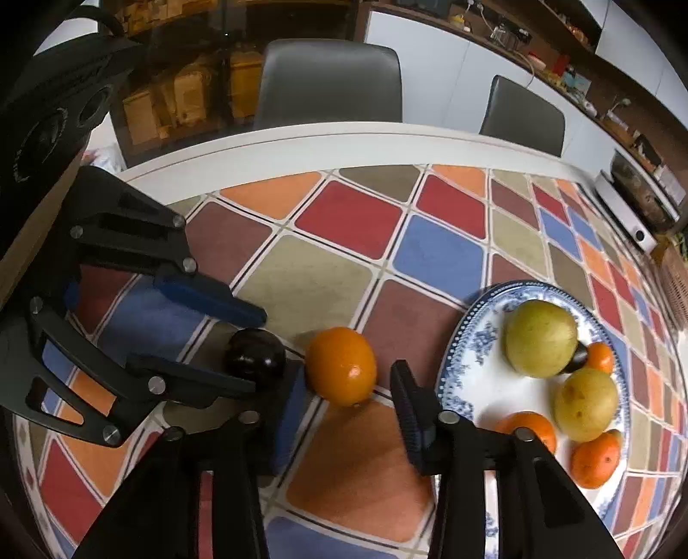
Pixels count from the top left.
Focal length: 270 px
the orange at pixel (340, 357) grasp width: 31 millimeters
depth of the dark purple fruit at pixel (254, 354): 108 millimeters
